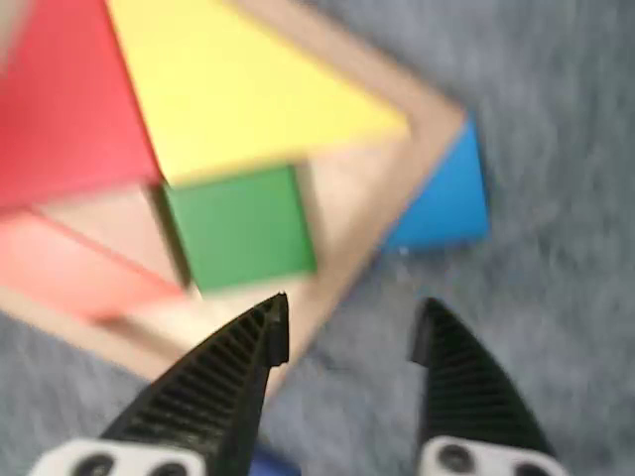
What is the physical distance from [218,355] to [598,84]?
0.123 meters

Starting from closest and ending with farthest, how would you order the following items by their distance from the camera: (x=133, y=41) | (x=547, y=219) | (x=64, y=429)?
(x=133, y=41)
(x=547, y=219)
(x=64, y=429)

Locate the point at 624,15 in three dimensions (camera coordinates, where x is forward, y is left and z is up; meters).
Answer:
(0.120, -0.084, 0.059)

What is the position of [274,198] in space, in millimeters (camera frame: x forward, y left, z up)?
(127, 11, 10)

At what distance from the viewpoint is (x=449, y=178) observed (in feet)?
0.411

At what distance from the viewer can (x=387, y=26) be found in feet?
0.397

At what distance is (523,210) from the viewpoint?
0.136 m

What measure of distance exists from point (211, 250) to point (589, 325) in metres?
0.124

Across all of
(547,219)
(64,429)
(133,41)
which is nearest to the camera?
(133,41)

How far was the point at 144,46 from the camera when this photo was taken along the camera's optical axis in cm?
11.5

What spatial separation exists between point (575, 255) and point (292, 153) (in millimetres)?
93

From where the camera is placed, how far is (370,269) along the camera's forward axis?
0.144m

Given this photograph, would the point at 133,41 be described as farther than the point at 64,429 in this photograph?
No

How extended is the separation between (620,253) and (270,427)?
130 millimetres

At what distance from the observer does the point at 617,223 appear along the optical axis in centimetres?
13.7

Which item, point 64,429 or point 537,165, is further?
point 64,429

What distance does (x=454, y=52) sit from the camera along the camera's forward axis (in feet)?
0.404

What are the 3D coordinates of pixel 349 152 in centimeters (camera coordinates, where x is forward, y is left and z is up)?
(12.8, -1.0, 2.3)

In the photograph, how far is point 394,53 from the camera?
12.3cm

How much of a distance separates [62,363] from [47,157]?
7.4 cm

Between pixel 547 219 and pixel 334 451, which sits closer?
pixel 547 219

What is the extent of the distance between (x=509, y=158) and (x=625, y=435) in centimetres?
11.5

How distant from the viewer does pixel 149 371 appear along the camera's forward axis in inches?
5.70
